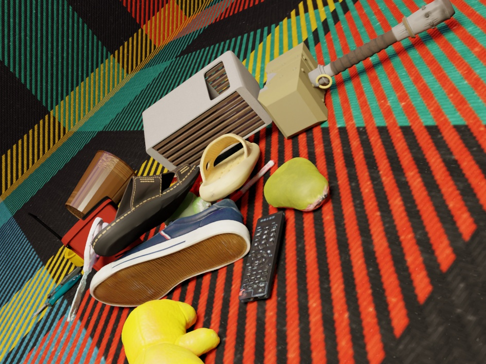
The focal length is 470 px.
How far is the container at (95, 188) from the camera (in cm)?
124.3
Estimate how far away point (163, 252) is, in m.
0.71
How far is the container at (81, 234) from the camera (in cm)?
88.6
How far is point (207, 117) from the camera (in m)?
0.89
